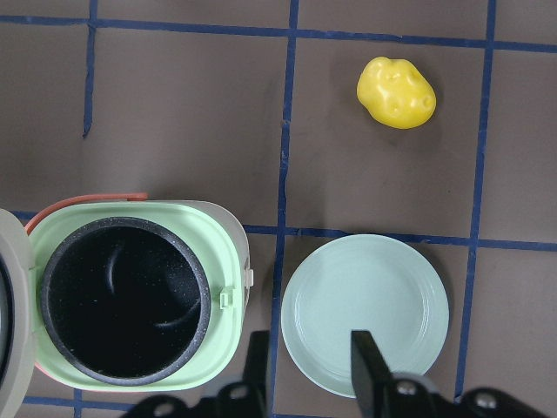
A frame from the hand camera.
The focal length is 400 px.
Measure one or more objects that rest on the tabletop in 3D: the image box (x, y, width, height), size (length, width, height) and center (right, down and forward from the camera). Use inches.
yellow potato: [357, 57, 79, 72]; [3.5, 2.6, 1.8]; [5.1, -5.1, 18.1] in

